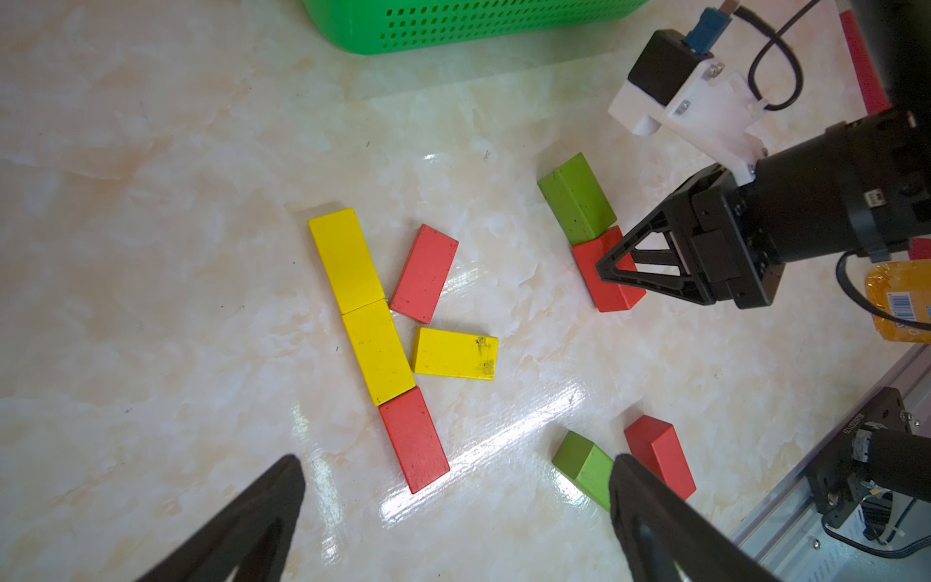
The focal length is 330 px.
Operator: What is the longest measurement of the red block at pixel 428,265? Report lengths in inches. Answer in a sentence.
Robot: Tip to tip, the red block at pixel 428,265 measures about 2.3 in.
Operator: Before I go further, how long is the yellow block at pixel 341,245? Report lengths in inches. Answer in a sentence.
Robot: In the real world, the longest dimension of the yellow block at pixel 341,245 is about 2.3 in.
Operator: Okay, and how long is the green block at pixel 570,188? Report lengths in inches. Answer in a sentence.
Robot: The real-world length of the green block at pixel 570,188 comes to approximately 2.3 in.
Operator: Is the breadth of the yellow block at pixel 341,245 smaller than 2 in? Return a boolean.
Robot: true
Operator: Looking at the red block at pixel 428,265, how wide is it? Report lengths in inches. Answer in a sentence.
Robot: A grasp on the red block at pixel 428,265 requires a jaw opening of about 1.2 in.
